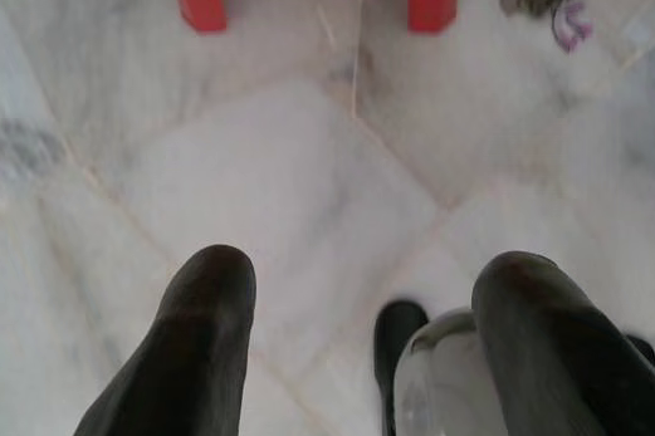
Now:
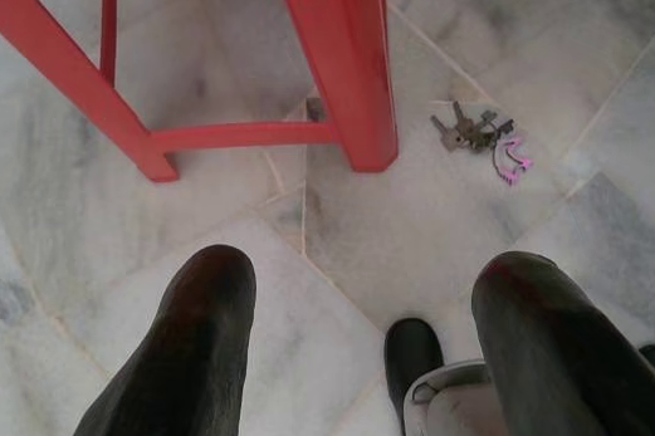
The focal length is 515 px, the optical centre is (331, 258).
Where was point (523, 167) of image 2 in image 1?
[582, 35]
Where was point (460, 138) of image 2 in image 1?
[520, 3]
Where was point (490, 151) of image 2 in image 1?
[550, 17]
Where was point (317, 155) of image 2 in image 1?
[372, 11]
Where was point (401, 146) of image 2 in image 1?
[459, 7]
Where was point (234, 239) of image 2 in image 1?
[280, 96]
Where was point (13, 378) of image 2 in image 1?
[40, 230]
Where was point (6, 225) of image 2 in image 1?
[37, 70]
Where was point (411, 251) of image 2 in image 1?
[464, 115]
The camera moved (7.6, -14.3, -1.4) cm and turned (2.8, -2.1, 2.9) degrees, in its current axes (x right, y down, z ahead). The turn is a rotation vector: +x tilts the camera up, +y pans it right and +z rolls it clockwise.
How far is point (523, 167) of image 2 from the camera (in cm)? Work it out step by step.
Same point in image 1: (582, 35)
Lens distortion: small
With the camera's turn undone = (582, 35) rotated by (-2.8, 2.1, -2.9) degrees = (589, 48)
Shift in y = 48 - 167 = -119 px
Pixels from centre = 48 - 258 = -210 px
Depth = (focal length * move down - pixels from centre * move ahead) / shift = (515 * (-14.3) - (-210) * (-1.4)) / (-119) = (-7364.5 - 294) / (-119) = -7658.5 / (-119) = 64.4 cm
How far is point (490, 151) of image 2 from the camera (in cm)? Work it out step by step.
Same point in image 1: (550, 17)
Lens distortion: small
With the camera's turn undone = (550, 17) rotated by (-2.8, 2.1, -2.9) degrees = (556, 32)
Shift in y = 32 - 151 = -119 px
Pixels from centre = 32 - 258 = -226 px
Depth = (focal length * move down - pixels from centre * move ahead) / shift = (515 * (-14.3) - (-226) * (-1.4)) / (-119) = (-7364.5 - 316.4) / (-119) = -7680.9 / (-119) = 64.5 cm
